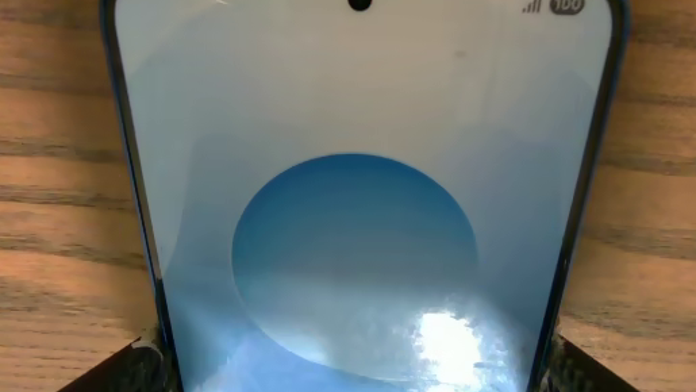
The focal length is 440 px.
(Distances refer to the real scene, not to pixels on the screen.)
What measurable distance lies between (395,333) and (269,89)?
0.167 ft

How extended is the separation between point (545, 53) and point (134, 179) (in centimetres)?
6.9

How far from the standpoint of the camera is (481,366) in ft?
0.287

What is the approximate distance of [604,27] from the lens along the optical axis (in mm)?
62

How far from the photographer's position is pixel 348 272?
0.262 feet

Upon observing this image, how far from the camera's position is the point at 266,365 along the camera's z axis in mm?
90

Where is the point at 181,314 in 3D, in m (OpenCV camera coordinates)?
(-0.032, 0.023, 0.086)

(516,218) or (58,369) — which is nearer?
(516,218)

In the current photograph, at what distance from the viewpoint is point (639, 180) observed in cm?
7.8

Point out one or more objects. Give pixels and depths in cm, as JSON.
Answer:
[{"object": "glossy phone", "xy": [357, 164], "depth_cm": 7.2}]

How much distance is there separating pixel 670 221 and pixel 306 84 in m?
0.072

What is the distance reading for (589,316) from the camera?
0.090 m

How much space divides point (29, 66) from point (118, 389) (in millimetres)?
57

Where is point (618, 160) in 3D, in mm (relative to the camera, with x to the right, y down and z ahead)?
(48, -6, 77)

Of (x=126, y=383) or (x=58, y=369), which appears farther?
(x=58, y=369)

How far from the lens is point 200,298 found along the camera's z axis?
0.275 ft

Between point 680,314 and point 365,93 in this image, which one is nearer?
point 365,93

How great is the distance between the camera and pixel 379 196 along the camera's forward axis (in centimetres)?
7.4
